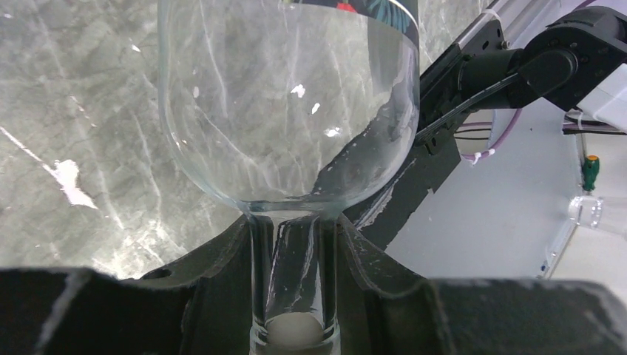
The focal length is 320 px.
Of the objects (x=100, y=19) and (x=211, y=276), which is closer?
(x=211, y=276)

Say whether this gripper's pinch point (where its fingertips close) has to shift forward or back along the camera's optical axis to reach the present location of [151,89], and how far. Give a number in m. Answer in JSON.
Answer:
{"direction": "forward", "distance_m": 0.057}

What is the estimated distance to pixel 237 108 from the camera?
0.294 ft

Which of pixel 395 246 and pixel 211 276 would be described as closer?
pixel 211 276

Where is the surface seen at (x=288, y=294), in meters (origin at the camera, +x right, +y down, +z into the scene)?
(-0.008, 0.040, 0.110)

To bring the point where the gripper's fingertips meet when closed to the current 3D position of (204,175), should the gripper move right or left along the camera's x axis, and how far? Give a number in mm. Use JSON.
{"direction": "left", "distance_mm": 28}

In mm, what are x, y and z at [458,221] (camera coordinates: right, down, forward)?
(197, 57, 430)

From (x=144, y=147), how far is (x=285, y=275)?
15.1 cm

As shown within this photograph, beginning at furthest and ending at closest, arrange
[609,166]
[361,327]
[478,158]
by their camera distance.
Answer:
[609,166]
[478,158]
[361,327]

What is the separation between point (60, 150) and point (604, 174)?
97.5cm

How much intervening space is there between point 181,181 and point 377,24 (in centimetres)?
18.3

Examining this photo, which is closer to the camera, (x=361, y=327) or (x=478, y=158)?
(x=361, y=327)

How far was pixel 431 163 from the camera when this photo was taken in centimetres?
37.4

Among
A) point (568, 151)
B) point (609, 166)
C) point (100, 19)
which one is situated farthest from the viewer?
point (609, 166)

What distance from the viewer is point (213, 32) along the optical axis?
0.09 m

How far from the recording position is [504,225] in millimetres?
512

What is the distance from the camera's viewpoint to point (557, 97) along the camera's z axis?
291 mm

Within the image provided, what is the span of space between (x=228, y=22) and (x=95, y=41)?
0.505 feet

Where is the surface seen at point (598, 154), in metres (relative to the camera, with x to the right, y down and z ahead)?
(0.632, -0.054, 0.698)

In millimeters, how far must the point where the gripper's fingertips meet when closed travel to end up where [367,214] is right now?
190

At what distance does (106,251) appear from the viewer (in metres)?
0.20

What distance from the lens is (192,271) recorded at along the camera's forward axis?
7.6 cm

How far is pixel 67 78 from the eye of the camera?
0.597ft

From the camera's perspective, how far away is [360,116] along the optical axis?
95 millimetres

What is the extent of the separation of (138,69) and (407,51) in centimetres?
17.7

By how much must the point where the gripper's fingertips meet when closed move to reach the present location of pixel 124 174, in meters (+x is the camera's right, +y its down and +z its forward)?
(-0.115, -0.020, 0.055)

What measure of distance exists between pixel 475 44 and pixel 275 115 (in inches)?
15.37
